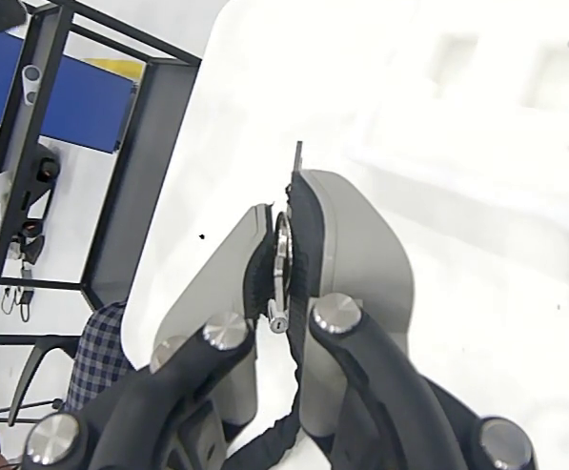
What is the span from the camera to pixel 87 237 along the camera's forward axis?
2.599 m

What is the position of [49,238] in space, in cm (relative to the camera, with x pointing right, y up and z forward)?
(-163.5, -2.8, 315.1)

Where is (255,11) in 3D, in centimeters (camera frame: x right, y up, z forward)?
(-4.5, 32.1, 63.5)

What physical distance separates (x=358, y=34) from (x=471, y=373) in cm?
35.9

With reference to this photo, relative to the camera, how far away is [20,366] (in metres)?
2.859

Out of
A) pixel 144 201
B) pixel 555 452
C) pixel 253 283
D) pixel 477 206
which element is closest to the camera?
pixel 253 283

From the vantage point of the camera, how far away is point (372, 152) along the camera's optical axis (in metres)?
0.405

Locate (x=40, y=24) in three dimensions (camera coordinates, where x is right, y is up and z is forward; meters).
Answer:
(-0.599, 0.510, 1.069)

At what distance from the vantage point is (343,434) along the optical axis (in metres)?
0.087

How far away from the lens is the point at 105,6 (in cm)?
293.2

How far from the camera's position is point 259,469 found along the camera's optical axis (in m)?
0.490

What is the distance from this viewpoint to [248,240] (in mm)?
113

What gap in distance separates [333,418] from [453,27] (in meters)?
0.371

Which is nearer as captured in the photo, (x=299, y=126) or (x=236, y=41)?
(x=299, y=126)

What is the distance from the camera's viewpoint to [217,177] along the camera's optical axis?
0.643 m

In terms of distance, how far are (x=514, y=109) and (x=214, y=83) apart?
0.476 meters

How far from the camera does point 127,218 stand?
1312mm

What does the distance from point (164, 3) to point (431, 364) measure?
2.430 metres

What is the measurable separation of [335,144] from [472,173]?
0.182 meters

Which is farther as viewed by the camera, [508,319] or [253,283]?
[508,319]

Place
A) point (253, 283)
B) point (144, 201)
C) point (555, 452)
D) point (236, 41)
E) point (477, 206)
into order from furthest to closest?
1. point (144, 201)
2. point (236, 41)
3. point (477, 206)
4. point (555, 452)
5. point (253, 283)

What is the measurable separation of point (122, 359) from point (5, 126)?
30.87 inches

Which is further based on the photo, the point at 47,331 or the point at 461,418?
the point at 47,331
